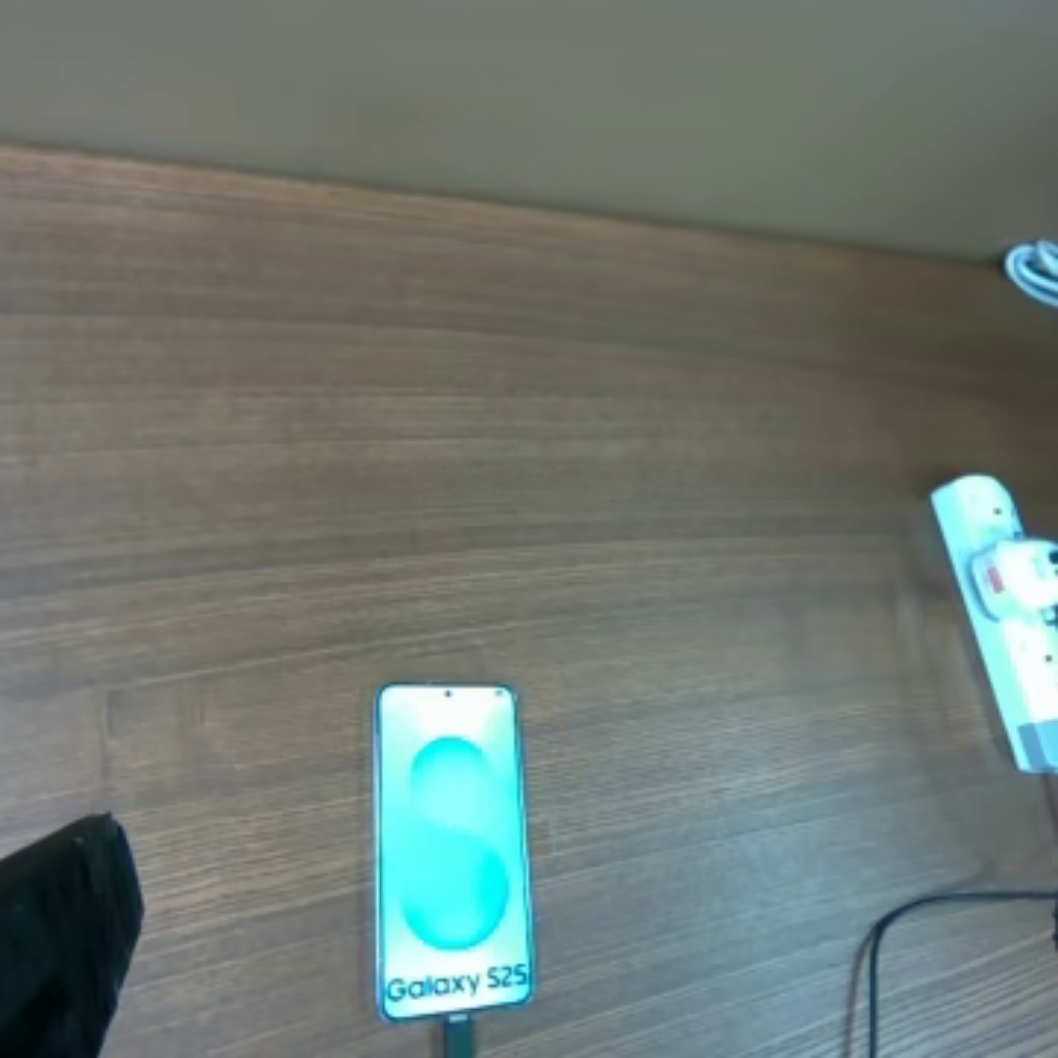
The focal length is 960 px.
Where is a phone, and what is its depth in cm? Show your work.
Location: (451, 777)
Endpoints: (378, 852), (528, 850)
Size in the image = √((528 - 378)² + (852 - 850)²) = 150 px
Physical size ≈ 7.0 cm
Depth = focal length · physical size / size in the image = 960 · 7.0 / 150 = 44.8 cm
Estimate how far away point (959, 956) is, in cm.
54.6
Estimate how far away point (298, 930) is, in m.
0.400
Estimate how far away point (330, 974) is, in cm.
39.9
